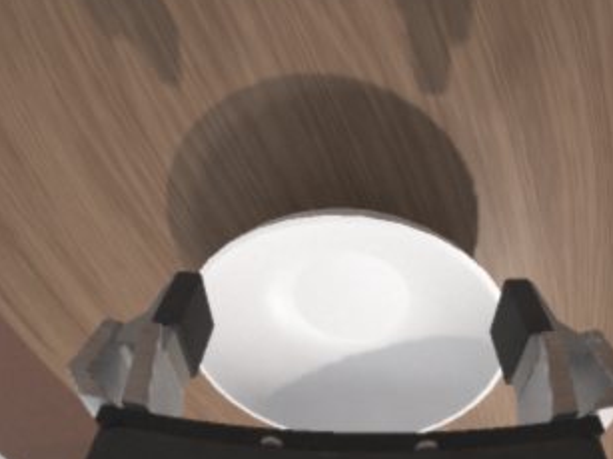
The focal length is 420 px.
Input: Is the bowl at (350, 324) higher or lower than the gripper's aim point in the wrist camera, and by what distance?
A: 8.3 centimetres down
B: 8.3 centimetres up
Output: A
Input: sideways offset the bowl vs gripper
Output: 0.2 centimetres to the left
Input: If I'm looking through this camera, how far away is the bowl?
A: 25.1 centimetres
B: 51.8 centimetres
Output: A
